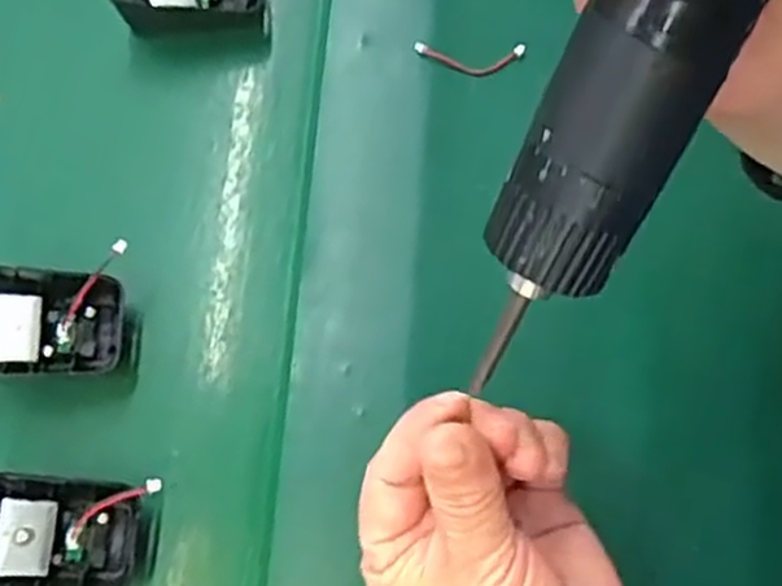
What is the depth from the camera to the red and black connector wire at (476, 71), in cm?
42.5
